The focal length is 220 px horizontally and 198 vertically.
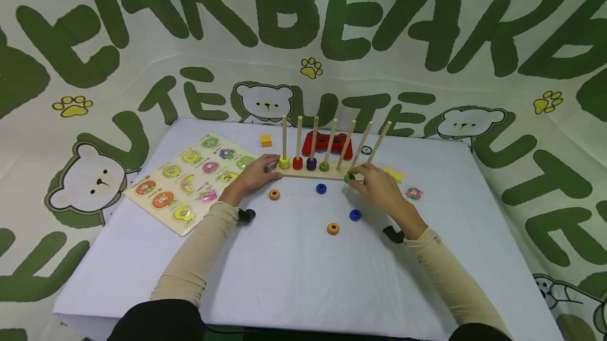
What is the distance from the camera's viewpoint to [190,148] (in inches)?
25.76

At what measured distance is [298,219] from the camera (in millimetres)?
547

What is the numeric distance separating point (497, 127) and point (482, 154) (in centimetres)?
9.8

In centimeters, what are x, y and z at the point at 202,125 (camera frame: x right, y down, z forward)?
(-34.8, -16.2, 71.9)

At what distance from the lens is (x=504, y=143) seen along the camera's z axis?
0.63 m

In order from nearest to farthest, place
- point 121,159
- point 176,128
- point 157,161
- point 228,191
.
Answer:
point 228,191
point 121,159
point 157,161
point 176,128

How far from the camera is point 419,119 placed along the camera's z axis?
688 mm

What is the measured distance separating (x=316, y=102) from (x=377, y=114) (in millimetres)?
196

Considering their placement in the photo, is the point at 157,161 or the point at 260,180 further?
the point at 157,161

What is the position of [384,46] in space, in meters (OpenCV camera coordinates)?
(0.175, -0.319, 0.509)

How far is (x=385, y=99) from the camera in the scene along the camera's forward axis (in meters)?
0.63

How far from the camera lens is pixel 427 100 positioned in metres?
0.63

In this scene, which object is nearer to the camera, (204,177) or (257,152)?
(204,177)

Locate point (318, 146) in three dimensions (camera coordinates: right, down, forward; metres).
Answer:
(0.031, -0.084, 0.689)

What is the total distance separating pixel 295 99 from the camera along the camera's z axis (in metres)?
0.66

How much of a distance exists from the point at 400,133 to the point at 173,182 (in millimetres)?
716

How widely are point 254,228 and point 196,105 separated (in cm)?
47.6

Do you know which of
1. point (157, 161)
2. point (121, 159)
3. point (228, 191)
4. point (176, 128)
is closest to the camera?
point (228, 191)

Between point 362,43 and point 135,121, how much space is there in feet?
2.01

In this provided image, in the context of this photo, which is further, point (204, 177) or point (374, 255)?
point (204, 177)

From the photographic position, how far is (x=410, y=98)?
63.1 cm

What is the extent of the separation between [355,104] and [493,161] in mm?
466

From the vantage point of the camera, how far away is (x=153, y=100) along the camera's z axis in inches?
23.07
